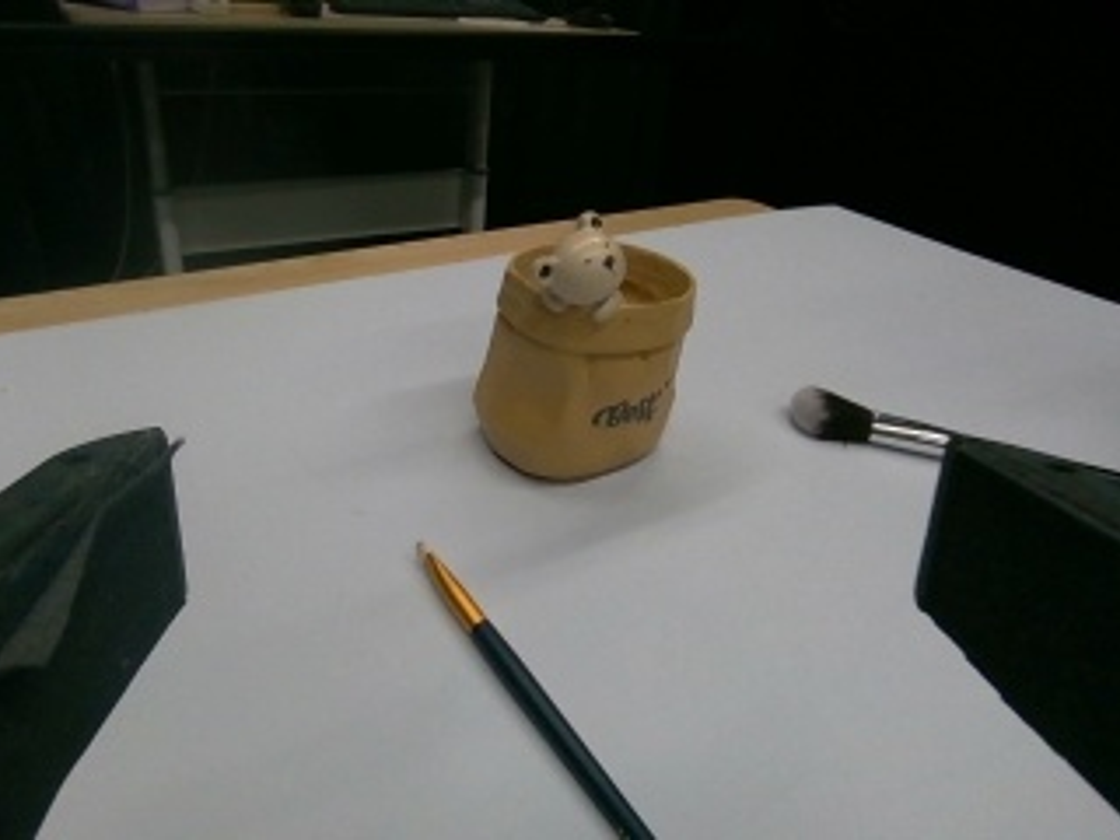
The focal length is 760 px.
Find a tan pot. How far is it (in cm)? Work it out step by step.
Location: (575, 383)
Endpoints: (491, 337), (675, 383)
Size in the image = sqrt((675 - 491)^2 + (383 - 337)^2) = 190 px
Actual size ≈ 7.6 cm
Depth = focal length * actual size / size in the image = 760 * 7.6 / 190 = 30.4 cm
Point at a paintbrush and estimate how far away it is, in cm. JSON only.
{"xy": [838, 421], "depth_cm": 34.6}
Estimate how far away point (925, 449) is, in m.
0.34
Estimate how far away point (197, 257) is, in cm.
172.0
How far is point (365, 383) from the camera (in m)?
0.37
